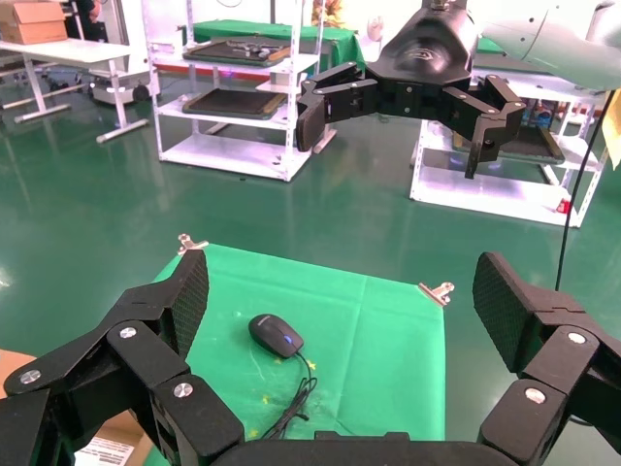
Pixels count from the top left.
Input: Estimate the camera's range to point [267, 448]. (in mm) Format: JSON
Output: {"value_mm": 70}
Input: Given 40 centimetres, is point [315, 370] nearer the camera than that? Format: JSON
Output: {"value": false}
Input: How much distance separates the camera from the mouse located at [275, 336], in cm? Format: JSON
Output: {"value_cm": 72.4}
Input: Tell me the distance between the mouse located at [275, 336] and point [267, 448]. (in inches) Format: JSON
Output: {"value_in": 26.4}
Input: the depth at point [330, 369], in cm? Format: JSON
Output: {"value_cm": 69.9}
